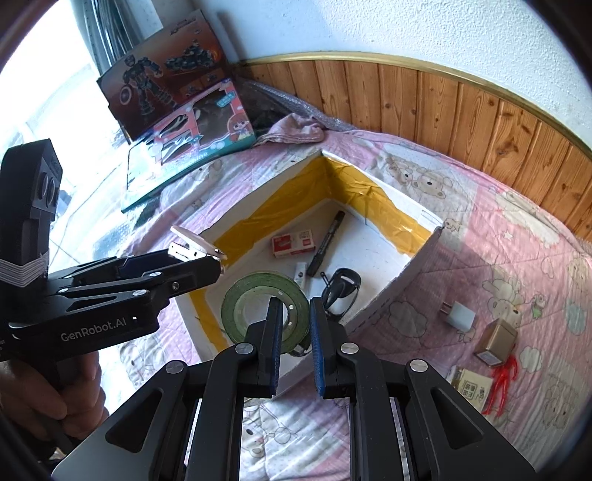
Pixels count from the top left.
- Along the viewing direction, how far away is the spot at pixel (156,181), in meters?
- 0.563 m
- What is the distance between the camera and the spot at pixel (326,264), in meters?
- 0.364 m
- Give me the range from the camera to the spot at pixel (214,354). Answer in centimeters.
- 22.6 cm
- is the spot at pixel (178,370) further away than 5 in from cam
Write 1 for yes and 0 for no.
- 0
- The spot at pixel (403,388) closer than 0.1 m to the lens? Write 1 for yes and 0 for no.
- 1
